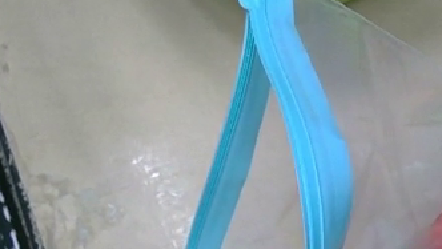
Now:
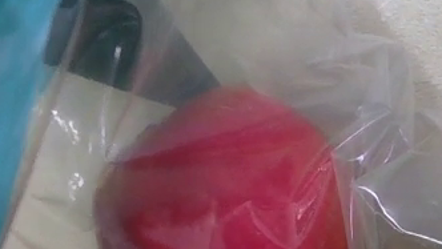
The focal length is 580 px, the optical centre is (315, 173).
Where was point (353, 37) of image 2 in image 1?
out of view
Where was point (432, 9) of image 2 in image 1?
out of view
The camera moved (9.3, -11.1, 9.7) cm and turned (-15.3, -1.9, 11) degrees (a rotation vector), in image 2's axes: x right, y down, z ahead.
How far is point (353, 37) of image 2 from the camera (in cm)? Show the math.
Match in image 1: out of view, so can't triangulate
Depth ≈ 21.3 cm
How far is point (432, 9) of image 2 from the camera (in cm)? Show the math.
Match in image 1: out of view, so can't triangulate
Depth ≈ 19.8 cm
